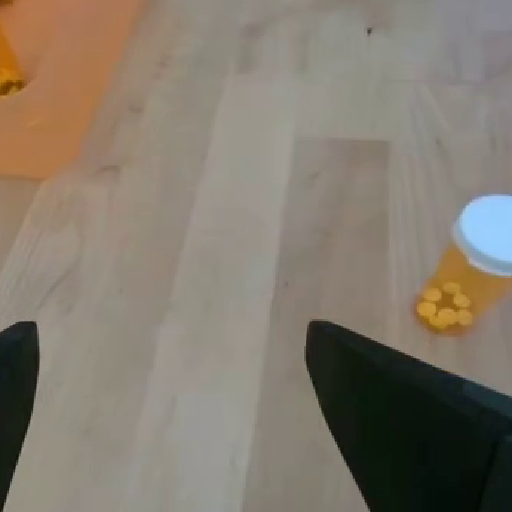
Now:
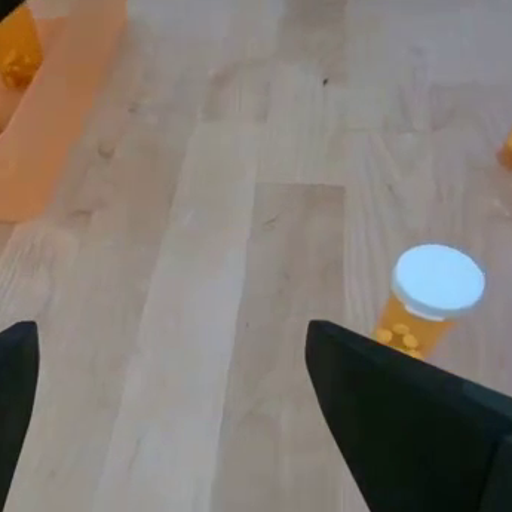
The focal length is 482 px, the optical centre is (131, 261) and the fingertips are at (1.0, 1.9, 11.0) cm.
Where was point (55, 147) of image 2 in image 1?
[82, 101]
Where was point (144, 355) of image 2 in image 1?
[178, 314]
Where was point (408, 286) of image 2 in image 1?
[473, 238]
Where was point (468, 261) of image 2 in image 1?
out of view
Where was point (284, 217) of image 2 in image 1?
[324, 173]
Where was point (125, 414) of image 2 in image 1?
[157, 381]
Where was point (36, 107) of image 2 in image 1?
[61, 58]
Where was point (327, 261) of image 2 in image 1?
[371, 218]
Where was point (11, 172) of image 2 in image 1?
[35, 127]
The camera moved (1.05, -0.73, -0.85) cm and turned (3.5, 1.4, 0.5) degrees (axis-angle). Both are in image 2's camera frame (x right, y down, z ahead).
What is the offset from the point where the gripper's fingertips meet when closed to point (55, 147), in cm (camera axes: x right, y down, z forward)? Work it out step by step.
Same point in image 1: (82, 101)
Lens distortion: small
Without the rotation = (82, 101) rotated by (-3.5, -1.4, -0.5) degrees = (70, 133)
Disparity in x = 70 - 55 = 15 px
Pixels from centre = 70 - 131 = -61 px
Depth = (focal length * move right - pixels from centre * move ahead) / disparity = (482 * 1.05 - (-61) * (-0.85)) / 15 = (506.1 - 51.85) / 15 = 454.25 / 15 = 30.3 cm
Right of the camera = (x - centre x) * depth / focal length = (55 - 131) * 30.3 / 482 = -4.8 cm
Down from the camera = (y - centre y) * depth / focal length = (147 - 261) * 30.3 / 482 = -7.2 cm
Offset = (right, down, depth) - fingertips = (-4.8, -7.2, 30.3) - (1.0, 1.9, 11.0) = (-5.8, -9.1, 19.3) cm
Between the fingers? no
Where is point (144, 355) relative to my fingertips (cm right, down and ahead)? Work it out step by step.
Same point in image 1: (178, 314)
Lens distortion: small
Without the rotation = (178, 314) rotated by (-3.5, -1.4, -0.5) degrees = (167, 344)
Disparity in x = 167 - 144 = 23 px
Pixels from centre = 167 - 131 = 36 px
Depth = (focal length * move right - pixels from centre * move ahead) / disparity = (482 * 1.05 - 36 * (-0.85)) / 23 = (506.1 - (-30.6)) / 23 = 536.7 / 23 = 23.3 cm
Right of the camera = (x - centre x) * depth / focal length = (144 - 131) * 23.3 / 482 = 0.6 cm
Down from the camera = (y - centre y) * depth / focal length = (355 - 261) * 23.3 / 482 = 4.5 cm
Offset = (right, down, depth) - fingertips = (0.6, 4.5, 23.3) - (1.0, 1.9, 11.0) = (-0.4, 2.6, 12.3) cm
Between the fingers? no
